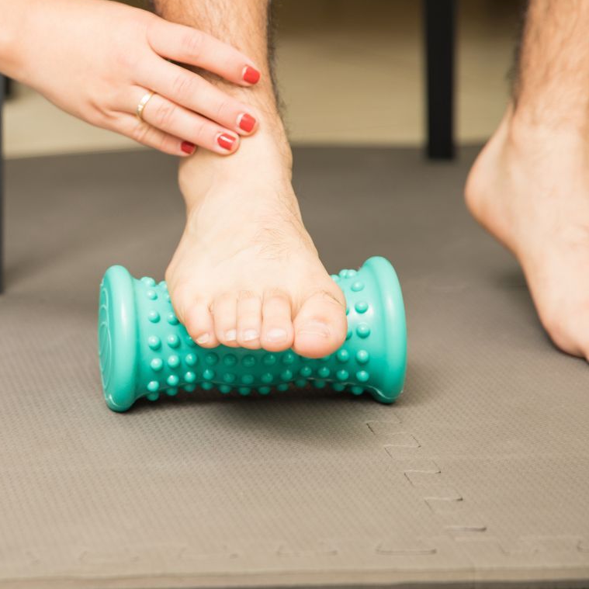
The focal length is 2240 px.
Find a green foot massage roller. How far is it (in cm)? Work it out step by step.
Position in the image: (244, 372)
Opposite edges: (101, 348), (405, 342)
Span in pixels = √((405 − 101)² + (348 − 342)²) = 304 px
Physical span ≈ 16.6 cm
Distance from the camera = focal length × physical span ÷ span in pixels = 2240 × 16.6 ÷ 304 = 122.3 cm
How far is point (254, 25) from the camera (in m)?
1.277
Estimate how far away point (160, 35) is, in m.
1.238
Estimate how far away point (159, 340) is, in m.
1.218
